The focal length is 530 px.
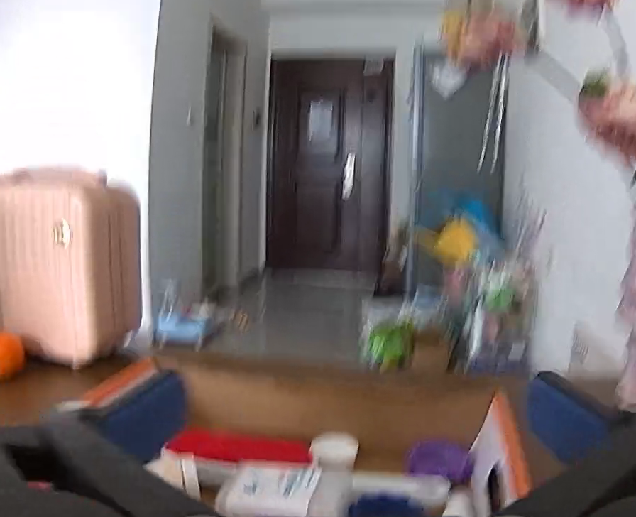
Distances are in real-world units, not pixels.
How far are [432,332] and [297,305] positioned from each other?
1.658 metres

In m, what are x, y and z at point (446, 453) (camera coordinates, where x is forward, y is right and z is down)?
(0.414, 0.106, 0.165)

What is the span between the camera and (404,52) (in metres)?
4.516

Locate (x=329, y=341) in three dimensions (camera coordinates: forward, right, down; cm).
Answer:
(320.9, 6.9, 50.6)

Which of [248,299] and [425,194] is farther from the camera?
[248,299]

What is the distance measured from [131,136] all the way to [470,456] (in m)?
2.779

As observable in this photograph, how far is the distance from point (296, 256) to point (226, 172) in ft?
3.759

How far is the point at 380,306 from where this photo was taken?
9.713 ft

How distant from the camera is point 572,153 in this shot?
160.8 cm

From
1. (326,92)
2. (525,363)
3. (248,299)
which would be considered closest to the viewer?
(525,363)

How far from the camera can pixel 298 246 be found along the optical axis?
4.950 m

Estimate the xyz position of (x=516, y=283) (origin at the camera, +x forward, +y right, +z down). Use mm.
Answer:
(1953, 769, 100)

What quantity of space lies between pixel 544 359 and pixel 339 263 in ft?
10.485

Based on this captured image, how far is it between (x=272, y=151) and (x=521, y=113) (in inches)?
111.60

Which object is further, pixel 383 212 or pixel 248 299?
pixel 383 212

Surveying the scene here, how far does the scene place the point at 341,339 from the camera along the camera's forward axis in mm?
3252

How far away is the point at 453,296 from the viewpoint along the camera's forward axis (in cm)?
258.5

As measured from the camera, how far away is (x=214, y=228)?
162.28 inches

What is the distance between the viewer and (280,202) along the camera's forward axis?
4914mm

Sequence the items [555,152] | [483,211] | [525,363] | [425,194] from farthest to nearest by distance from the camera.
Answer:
1. [425,194]
2. [483,211]
3. [525,363]
4. [555,152]

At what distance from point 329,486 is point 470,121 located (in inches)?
114.27

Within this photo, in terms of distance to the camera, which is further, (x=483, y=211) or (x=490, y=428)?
(x=483, y=211)

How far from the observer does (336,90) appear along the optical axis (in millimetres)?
4699
